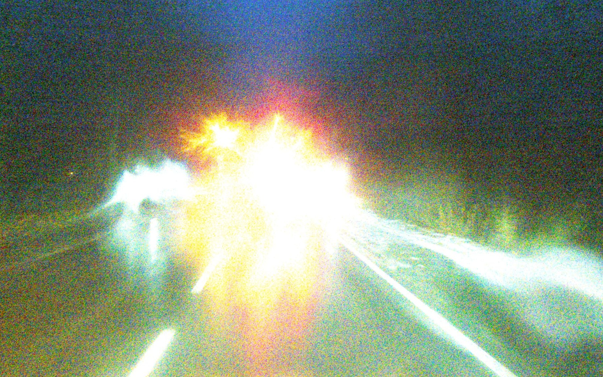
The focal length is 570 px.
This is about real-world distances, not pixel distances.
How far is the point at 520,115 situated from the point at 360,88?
26.8 meters

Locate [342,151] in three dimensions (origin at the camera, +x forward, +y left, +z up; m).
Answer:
(31.87, -2.27, 1.96)

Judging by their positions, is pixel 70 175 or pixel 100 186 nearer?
pixel 70 175

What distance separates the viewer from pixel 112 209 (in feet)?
74.3

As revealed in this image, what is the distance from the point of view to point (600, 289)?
7.97 metres

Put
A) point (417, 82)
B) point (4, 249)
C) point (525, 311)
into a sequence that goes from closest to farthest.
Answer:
point (525, 311), point (4, 249), point (417, 82)

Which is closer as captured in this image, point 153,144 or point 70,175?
point 70,175

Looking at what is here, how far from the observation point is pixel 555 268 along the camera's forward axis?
9.32 m

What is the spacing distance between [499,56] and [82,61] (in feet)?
54.3

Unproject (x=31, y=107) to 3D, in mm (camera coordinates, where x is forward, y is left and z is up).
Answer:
(18027, 8555, 2438)

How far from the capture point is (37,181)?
1881cm

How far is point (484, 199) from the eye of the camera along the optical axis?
1454 cm

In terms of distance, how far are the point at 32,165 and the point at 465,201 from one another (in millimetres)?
12875

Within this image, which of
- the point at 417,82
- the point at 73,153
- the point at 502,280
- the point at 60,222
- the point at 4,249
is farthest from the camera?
the point at 73,153

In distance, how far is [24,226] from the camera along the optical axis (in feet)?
48.8

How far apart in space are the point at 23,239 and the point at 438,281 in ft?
30.8

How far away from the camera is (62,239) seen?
13974mm

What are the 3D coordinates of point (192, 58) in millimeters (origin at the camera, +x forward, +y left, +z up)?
(25748, 4912, 5612)

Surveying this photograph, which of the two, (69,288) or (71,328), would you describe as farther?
(69,288)

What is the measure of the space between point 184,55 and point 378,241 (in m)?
15.3

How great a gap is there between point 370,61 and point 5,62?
31.7 metres

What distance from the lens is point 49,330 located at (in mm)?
5867

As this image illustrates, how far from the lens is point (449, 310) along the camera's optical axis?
281 inches
